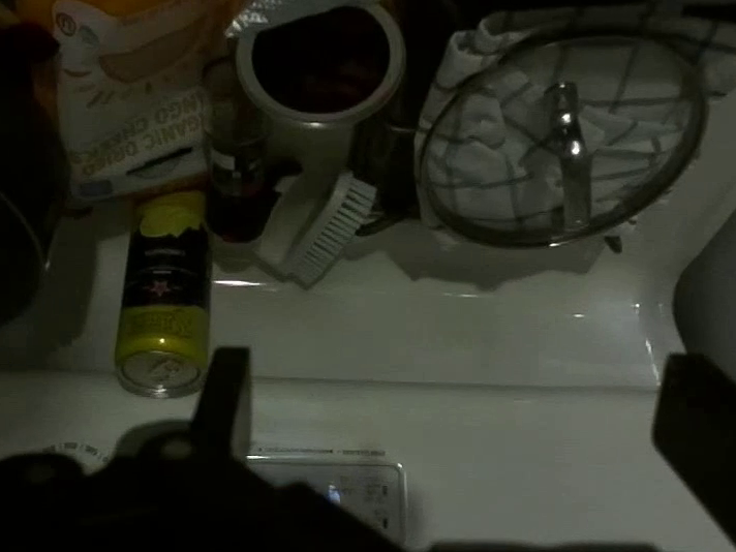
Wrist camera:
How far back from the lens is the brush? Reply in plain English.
The range from the camera to the brush is 20.5 inches.
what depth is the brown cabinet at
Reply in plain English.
There isn't a brown cabinet in this view.
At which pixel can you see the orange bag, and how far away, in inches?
x=131, y=58, 15.2 inches
